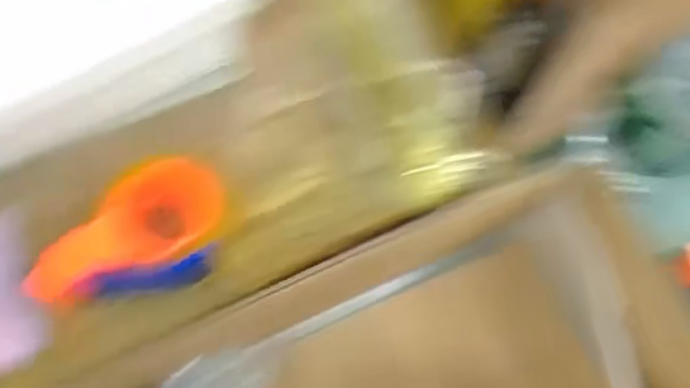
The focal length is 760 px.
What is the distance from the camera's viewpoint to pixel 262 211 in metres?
0.66

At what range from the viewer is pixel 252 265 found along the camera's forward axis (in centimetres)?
70.2

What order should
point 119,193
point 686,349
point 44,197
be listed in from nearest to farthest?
point 686,349, point 119,193, point 44,197

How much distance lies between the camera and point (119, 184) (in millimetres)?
642

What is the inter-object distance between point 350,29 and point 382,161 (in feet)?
0.41

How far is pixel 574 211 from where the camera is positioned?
631 mm

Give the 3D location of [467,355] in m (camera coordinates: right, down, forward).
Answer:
(0.135, 0.178, 0.834)

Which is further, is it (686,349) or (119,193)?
(119,193)

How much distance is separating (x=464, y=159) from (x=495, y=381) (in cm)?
25.5

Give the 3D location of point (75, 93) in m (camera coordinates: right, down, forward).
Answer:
(-0.222, -0.083, 0.615)

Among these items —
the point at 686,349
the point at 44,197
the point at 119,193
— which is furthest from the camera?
the point at 44,197

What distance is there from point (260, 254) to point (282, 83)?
0.515 feet

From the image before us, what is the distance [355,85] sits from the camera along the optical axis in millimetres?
694

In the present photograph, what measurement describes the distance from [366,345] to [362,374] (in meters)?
0.03

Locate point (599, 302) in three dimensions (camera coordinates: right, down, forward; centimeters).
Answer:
(20.4, 8.7, 61.2)

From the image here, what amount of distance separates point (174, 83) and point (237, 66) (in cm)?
5.8

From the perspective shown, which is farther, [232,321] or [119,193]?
[232,321]

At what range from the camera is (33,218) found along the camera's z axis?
2.333 feet

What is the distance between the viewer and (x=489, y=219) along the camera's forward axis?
668 mm

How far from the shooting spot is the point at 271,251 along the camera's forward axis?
69.4cm

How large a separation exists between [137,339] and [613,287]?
44.3cm

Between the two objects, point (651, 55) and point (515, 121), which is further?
point (515, 121)

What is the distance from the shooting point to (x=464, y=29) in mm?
750
